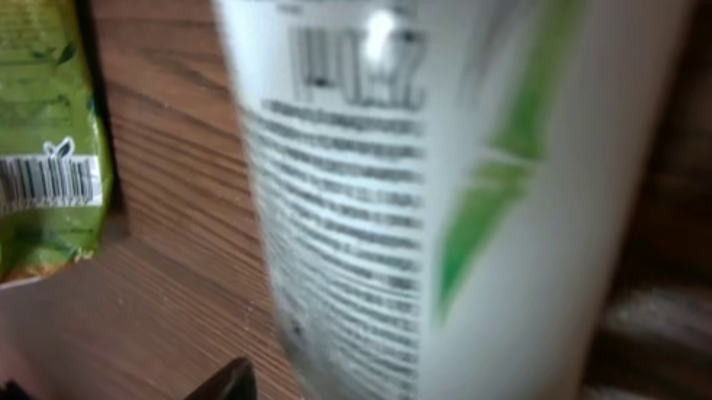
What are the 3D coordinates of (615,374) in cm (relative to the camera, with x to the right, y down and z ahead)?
(4.9, 3.3, 8.6)

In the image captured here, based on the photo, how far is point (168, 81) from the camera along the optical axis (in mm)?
131

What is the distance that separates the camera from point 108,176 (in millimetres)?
163

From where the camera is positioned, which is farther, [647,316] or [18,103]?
[18,103]

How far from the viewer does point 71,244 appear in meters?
0.163

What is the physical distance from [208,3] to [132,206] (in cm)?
9.0

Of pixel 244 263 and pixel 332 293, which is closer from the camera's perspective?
pixel 332 293

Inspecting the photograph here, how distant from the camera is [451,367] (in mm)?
60

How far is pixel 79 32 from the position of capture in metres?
0.138

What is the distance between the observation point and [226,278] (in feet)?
0.503

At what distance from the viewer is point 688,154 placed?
0.067m

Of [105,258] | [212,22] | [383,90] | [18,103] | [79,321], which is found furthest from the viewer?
[79,321]

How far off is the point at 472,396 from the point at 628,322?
0.127 ft

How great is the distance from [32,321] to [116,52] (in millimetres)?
270

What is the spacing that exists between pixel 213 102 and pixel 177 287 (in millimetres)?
84

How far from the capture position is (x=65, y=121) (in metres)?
0.147

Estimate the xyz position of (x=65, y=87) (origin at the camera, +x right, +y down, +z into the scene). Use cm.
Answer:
(-8.5, -3.3, 14.0)

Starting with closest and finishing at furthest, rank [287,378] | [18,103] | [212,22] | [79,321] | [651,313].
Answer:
[651,313] → [212,22] → [18,103] → [287,378] → [79,321]

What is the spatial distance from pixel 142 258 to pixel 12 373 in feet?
1.251

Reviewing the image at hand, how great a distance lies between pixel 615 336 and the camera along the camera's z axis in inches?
3.29

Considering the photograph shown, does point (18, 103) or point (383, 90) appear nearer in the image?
point (383, 90)

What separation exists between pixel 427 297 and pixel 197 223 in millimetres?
111

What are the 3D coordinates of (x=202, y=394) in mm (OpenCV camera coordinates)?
(-25, 31, 75)
